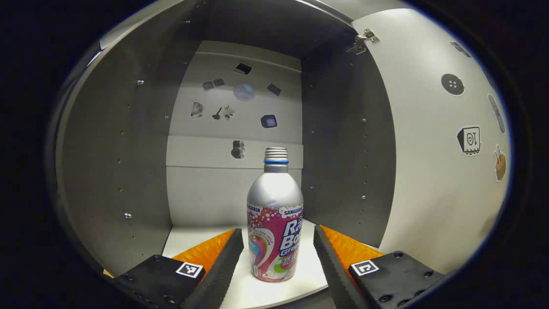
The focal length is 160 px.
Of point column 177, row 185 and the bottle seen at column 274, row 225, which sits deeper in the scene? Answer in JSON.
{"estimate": "point column 177, row 185"}
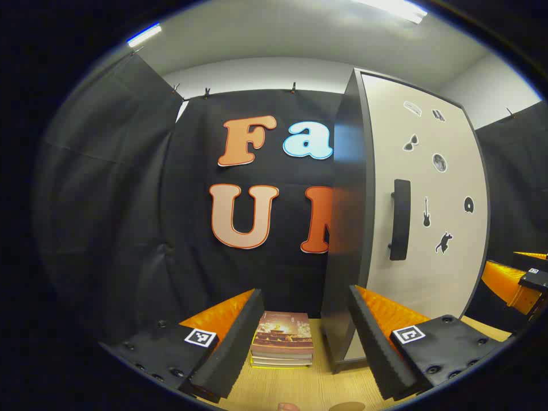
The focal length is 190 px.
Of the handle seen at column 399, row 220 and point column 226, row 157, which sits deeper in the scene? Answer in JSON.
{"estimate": "point column 226, row 157"}
